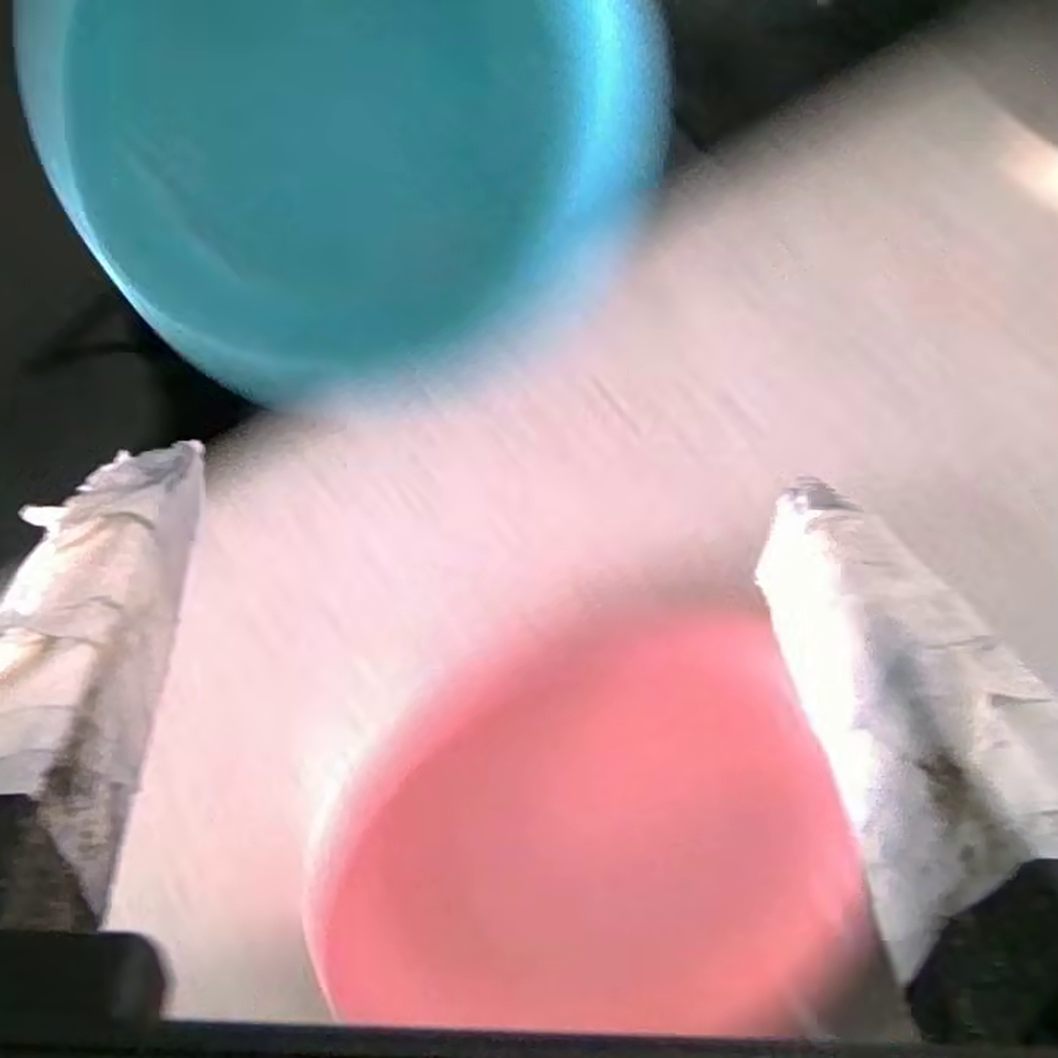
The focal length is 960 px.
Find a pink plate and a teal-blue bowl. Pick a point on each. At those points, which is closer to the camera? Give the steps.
Pink plate: pixel (584, 823), depth ≈ 34.1 cm
Teal-blue bowl: pixel (334, 177), depth ≈ 23.9 cm
Compare the depths: 23.9 < 34.1
Closer to the camera: teal-blue bowl
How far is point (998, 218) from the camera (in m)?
0.294
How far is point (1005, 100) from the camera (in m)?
0.276
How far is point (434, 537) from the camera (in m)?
0.289
